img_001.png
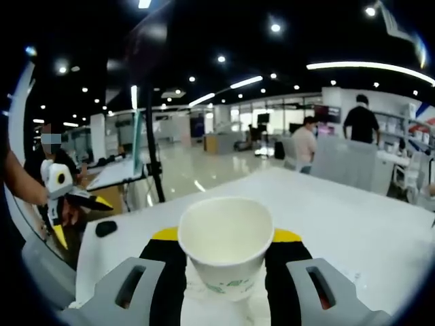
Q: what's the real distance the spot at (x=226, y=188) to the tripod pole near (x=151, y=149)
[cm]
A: Roughly 42 cm
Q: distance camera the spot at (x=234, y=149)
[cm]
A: Roughly 579 cm
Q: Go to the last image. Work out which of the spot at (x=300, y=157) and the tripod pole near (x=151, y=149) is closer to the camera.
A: The tripod pole near (x=151, y=149)
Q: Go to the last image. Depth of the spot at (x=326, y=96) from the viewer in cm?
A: Roughly 348 cm
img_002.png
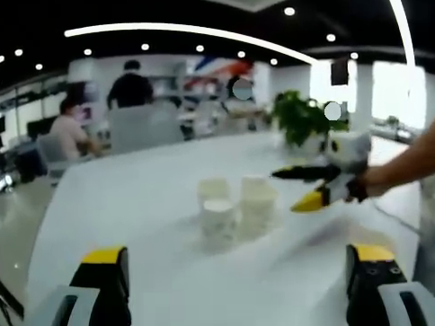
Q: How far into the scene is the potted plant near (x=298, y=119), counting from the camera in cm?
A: Roughly 76 cm
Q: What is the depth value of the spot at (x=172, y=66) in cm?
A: Roughly 470 cm
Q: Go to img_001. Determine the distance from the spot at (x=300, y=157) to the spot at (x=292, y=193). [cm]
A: Roughly 132 cm
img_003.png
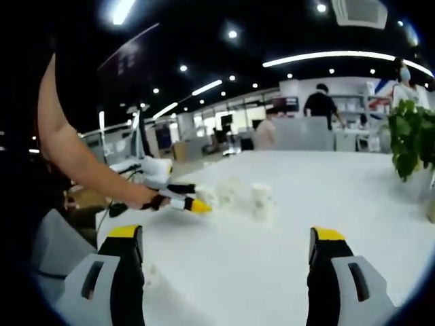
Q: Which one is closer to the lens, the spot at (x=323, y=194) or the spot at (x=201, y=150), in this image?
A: The spot at (x=323, y=194)
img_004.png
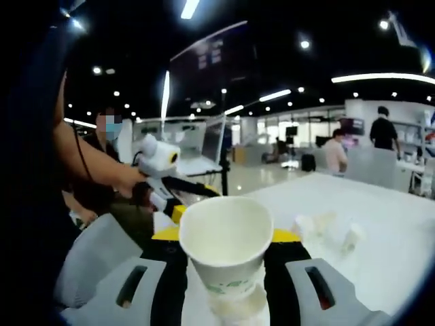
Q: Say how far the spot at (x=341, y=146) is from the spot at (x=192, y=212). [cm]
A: Roughly 225 cm
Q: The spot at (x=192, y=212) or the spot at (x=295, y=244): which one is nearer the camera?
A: The spot at (x=295, y=244)
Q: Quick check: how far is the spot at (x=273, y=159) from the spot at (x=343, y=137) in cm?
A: Roughly 424 cm
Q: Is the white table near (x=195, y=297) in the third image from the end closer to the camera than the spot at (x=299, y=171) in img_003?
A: Yep
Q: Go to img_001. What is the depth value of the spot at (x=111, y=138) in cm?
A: Roughly 507 cm
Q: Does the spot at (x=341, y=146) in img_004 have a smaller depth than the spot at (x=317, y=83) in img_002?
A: Yep
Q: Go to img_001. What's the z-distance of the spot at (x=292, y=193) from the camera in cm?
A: Roughly 61 cm
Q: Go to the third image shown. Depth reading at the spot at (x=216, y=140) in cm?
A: Roughly 595 cm
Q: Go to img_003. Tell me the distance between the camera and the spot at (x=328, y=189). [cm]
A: Roughly 38 cm
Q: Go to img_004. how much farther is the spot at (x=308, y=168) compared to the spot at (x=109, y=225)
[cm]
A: Roughly 389 cm
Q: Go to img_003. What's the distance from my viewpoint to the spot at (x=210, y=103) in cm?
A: Roughly 552 cm
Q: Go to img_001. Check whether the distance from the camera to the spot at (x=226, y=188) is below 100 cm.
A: Yep
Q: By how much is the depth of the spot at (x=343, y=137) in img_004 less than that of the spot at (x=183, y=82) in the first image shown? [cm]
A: 253 cm
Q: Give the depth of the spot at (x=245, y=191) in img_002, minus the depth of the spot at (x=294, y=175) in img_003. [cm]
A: -19 cm
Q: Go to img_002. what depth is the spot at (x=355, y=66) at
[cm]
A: Roughly 388 cm
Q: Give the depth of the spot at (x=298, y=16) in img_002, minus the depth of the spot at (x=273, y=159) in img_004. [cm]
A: -299 cm
